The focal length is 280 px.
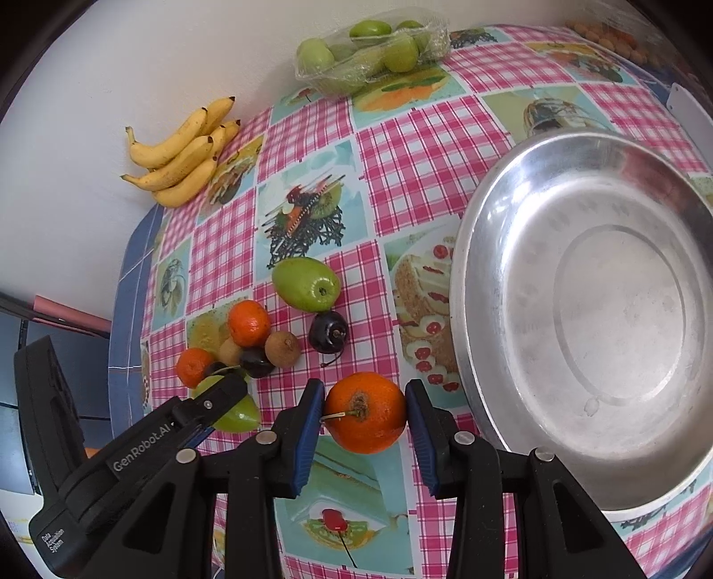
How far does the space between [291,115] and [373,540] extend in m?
0.466

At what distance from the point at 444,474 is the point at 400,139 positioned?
0.781 ft

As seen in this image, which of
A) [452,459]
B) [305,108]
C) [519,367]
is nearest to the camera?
[452,459]

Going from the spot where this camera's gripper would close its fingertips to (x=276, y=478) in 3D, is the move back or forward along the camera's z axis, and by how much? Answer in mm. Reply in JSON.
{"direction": "back", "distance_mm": 68}

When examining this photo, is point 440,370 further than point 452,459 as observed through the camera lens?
Yes

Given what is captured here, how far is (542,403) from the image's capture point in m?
0.123

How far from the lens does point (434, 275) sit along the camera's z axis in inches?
6.60

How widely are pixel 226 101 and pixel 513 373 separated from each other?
486 millimetres

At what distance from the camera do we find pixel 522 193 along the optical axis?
13.6 centimetres

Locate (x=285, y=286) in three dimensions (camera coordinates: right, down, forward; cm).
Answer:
(-5.0, -1.8, 17.6)

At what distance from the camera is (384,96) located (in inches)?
8.72

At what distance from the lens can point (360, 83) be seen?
225 mm

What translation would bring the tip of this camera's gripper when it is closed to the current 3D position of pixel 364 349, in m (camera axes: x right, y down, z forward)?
(0.001, -0.013, 0.049)

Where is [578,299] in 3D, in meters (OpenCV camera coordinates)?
(0.128, -0.009, 0.124)

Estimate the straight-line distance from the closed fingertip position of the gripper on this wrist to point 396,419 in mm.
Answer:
30

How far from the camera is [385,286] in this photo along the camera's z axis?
181 millimetres

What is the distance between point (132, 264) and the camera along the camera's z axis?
46.2 cm

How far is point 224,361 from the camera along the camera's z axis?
0.208m

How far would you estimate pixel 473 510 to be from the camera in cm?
4.5

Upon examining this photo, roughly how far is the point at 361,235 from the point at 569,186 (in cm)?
15.8

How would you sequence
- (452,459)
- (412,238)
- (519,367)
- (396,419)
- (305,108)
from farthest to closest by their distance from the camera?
(305,108)
(412,238)
(519,367)
(396,419)
(452,459)

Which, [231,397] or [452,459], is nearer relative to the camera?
[452,459]

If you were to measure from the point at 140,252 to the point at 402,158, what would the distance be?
57.8 centimetres

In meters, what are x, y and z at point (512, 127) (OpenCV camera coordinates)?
(0.122, -0.151, 0.158)

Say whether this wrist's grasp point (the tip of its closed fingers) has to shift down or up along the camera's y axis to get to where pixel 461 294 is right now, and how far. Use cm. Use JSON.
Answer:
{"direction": "up", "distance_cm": 4.6}

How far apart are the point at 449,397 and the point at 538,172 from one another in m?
0.151

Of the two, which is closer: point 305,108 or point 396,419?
point 396,419
